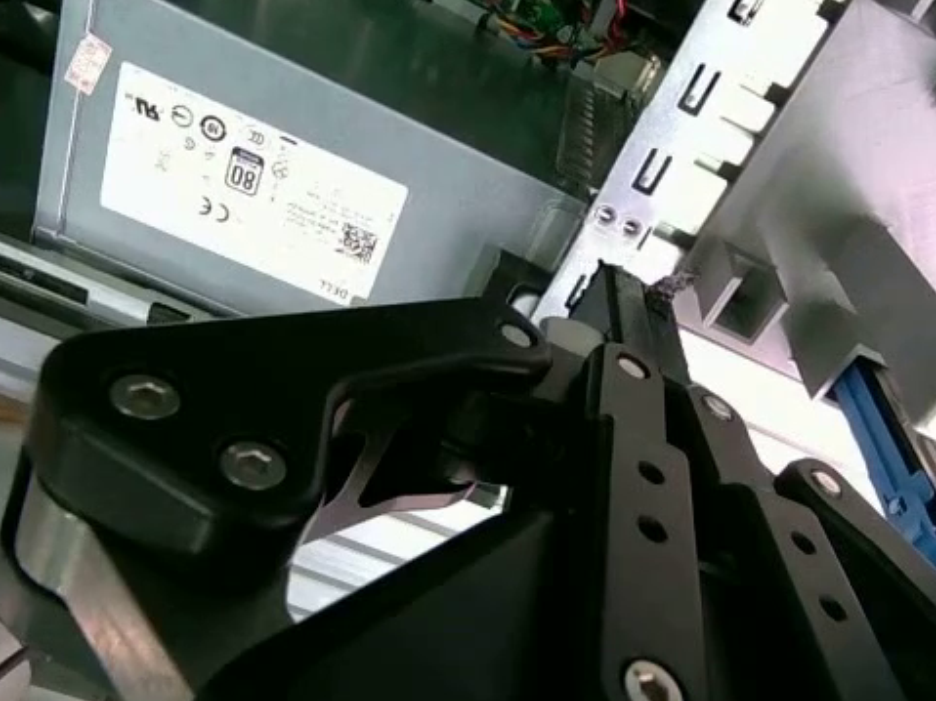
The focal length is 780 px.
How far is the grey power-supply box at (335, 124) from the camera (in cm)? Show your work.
Physical size: about 14.5 cm
Opposite edges: (49, 124), (561, 124)
Size in the image = 561 - 49 = 512 px
Distance = focal length * physical size / size in the image = 780 * 14.5 / 512 = 22.1 cm
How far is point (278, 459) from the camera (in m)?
0.075
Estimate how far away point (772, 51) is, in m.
0.333
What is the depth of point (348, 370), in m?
0.091
